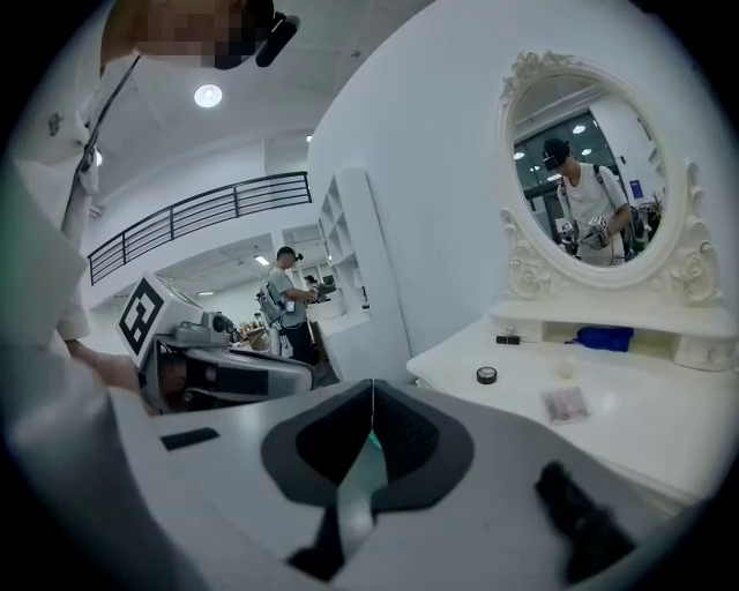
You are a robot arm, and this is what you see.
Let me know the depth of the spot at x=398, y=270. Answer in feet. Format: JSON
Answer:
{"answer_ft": 4.1}
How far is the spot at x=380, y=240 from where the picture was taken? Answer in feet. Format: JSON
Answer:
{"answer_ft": 4.3}
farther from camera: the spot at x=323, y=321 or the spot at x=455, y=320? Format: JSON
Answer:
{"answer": "spot at x=323, y=321"}
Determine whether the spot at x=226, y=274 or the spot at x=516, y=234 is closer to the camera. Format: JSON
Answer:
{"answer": "spot at x=516, y=234"}
